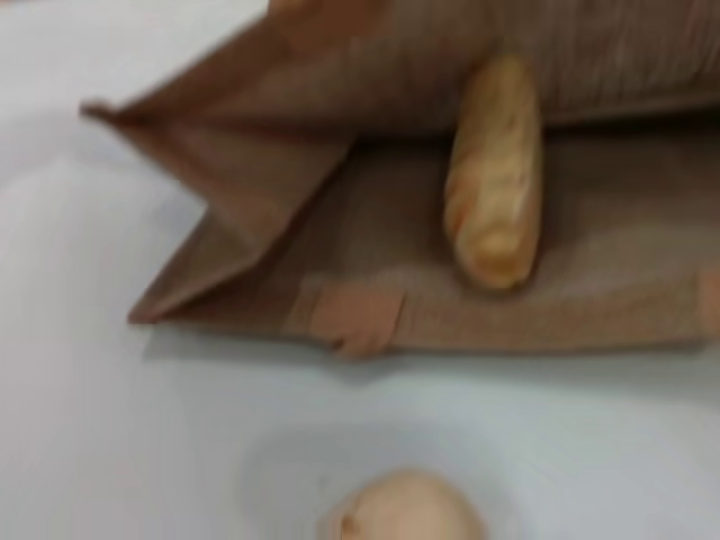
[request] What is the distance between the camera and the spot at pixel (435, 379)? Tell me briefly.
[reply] Maybe 24.7 centimeters.
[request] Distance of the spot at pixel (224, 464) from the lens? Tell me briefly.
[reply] About 23.6 centimeters from the camera.
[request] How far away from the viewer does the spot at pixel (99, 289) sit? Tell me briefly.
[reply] Approximately 29.9 centimeters.
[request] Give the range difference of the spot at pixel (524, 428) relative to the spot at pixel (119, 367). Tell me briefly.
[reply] Just about -3.8 centimeters.
